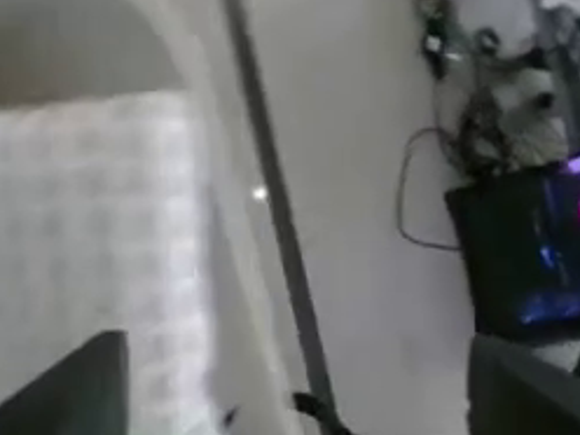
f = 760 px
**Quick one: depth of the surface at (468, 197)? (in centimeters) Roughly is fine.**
Close to 217 centimeters.

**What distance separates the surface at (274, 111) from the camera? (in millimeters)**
Close to 1661 millimeters.

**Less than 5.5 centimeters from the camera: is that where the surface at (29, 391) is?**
no

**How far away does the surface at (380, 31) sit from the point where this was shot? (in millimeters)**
That's 2098 millimeters.

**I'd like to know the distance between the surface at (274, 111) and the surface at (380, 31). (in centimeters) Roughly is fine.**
That's roughly 58 centimeters.

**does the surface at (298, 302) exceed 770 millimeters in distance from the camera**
yes

